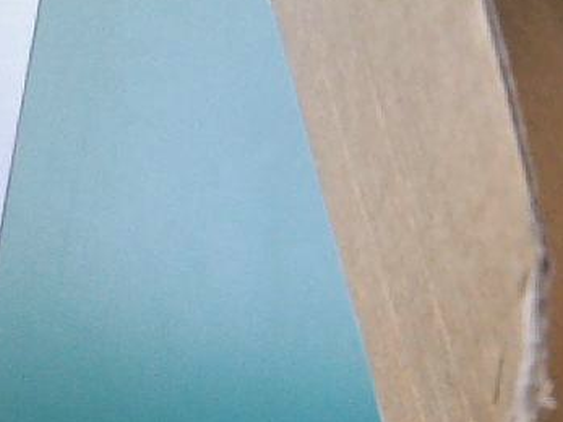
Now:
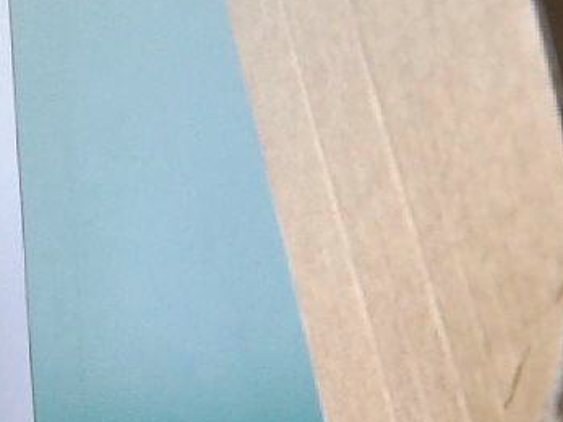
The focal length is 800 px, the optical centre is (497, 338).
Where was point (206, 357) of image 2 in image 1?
[224, 244]
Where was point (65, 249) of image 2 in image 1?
[77, 95]
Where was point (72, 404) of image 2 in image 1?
[47, 263]
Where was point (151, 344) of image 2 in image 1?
[160, 218]
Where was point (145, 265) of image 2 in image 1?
[171, 132]
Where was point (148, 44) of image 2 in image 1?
out of view
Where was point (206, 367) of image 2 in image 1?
[221, 254]
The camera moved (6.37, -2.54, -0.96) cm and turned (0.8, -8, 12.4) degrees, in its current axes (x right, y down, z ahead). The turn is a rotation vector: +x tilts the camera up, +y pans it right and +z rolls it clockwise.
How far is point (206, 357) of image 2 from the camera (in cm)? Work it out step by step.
Match in image 1: (224, 244)
Lens distortion: small
Corrected for the turn = (224, 244) rotated by (-0.8, 8, -12.4) degrees = (331, 305)
Disparity in x = 331 - 206 = 125 px
Pixels from centre = 331 - 497 = -166 px
Depth = (focal length · move right - pixels from centre · move ahead) / disparity = (800 · 6.37 - (-166) · (-0.96)) / 125 = (5096 - 159.36) / 125 = 4936.64 / 125 = 39.5 cm
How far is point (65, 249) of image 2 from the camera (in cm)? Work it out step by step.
Match in image 1: (77, 95)
Lens distortion: small
Corrected for the turn = (77, 95) rotated by (-0.8, 8, -12.4) degrees = (174, 200)
Disparity in x = 174 - 65 = 109 px
Pixels from centre = 174 - 497 = -323 px
Depth = (focal length · move right - pixels from centre · move ahead) / disparity = (800 · 6.37 - (-323) · (-0.96)) / 109 = (5096 - 310.08) / 109 = 4785.92 / 109 = 43.9 cm
